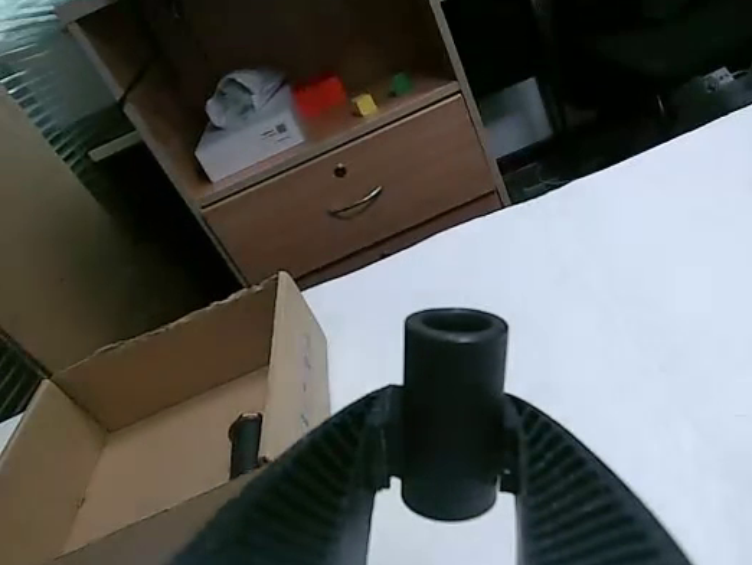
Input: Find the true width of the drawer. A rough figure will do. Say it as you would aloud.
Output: Seven inches.
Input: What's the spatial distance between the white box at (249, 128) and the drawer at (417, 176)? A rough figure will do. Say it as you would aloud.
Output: Twelve inches.
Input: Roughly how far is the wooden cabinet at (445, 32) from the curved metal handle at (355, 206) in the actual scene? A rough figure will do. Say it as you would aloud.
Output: Thirteen inches.
